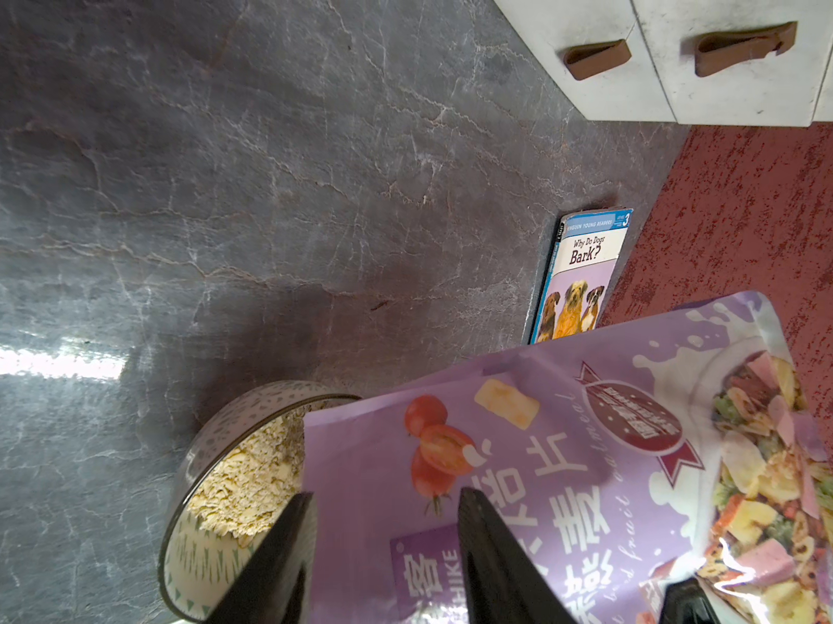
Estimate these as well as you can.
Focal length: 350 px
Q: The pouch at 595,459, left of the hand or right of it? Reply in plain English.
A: Relative to the end effector, the pouch at 595,459 falls on the right.
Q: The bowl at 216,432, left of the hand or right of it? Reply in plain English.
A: Relative to the end effector, the bowl at 216,432 falls on the left.
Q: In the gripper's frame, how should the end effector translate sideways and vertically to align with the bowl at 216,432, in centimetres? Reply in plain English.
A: The in-plane displacement from the gripper axis to the bowl at 216,432 amounts to 7.3cm left and 2.4cm down.
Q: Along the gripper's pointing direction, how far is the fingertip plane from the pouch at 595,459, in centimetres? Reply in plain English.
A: Along the tool axis, the pouch at 595,459 sits beyond the tool tip by 2.9cm.
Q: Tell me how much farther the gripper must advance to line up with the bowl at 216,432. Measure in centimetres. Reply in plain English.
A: Along the tool axis, the bowl at 216,432 sits beyond the tool tip by 5.0cm.
